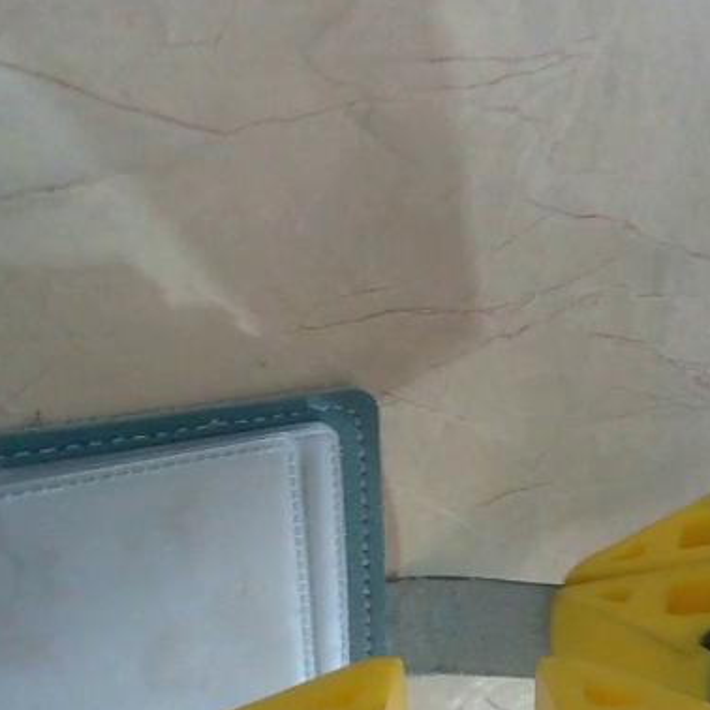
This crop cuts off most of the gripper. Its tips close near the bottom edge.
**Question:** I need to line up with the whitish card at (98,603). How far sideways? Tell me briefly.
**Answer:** 5.4 centimeters to the left.

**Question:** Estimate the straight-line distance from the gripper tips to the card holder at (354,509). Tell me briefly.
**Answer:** Around 4.6 centimeters, I'd say.

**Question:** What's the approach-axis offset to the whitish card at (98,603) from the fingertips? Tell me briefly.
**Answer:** Close to 1.6 centimeters.

